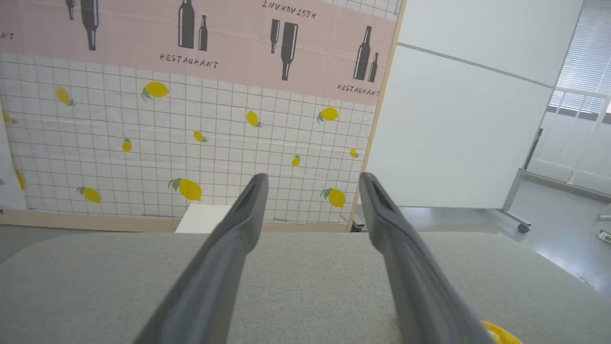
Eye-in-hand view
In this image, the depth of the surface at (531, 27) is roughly 1127 mm.
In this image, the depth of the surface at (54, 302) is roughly 262 mm.
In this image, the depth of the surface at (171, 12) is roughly 689 mm.
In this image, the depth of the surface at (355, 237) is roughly 490 mm.
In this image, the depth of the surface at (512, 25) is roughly 1104 mm.
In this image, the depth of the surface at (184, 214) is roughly 856 mm.
